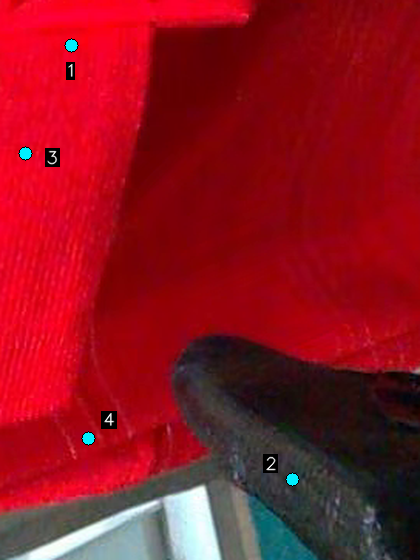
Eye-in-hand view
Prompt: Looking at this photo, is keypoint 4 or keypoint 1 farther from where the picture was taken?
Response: It's keypoint 4.

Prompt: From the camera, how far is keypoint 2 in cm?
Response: That's 7.0 centimetres.

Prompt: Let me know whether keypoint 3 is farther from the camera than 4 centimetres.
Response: yep

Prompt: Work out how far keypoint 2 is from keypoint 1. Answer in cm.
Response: Around 6.4 centimetres, point to point.

